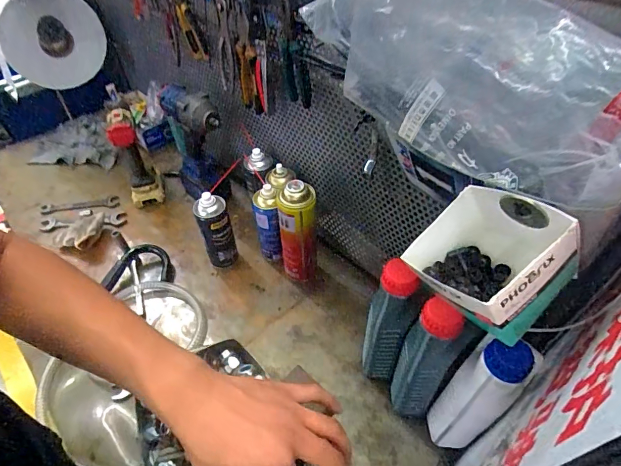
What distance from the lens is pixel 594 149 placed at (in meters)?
0.28

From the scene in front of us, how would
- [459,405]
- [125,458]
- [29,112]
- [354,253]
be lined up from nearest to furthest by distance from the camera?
[459,405] → [125,458] → [354,253] → [29,112]

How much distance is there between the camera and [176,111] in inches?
31.40

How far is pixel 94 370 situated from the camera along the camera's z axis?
337mm

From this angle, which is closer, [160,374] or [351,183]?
[160,374]

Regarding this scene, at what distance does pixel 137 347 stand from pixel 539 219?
13.99 inches

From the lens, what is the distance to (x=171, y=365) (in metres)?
0.34

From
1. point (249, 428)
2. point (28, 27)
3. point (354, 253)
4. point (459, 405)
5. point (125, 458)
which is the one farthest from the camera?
point (28, 27)

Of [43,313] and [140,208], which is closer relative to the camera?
[43,313]

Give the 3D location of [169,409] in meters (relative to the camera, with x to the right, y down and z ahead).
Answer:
(-0.118, 0.147, 0.318)

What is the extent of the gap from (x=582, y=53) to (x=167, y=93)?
2.268ft

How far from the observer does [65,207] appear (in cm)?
94.9

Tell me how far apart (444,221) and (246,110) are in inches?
23.11

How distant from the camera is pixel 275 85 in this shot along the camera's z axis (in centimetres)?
71.9

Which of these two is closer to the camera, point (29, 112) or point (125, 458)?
point (125, 458)

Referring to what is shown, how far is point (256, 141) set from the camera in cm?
86.4

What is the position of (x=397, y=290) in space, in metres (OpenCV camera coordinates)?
(0.110, 0.073, 0.493)

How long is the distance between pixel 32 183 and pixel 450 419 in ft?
3.76

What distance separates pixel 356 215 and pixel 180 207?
18.55 inches

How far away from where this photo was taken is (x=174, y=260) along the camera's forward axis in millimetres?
841

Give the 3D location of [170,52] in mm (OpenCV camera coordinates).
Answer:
(-322, -416, 877)

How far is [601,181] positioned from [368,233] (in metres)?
0.50

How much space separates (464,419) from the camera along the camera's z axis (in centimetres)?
50.1
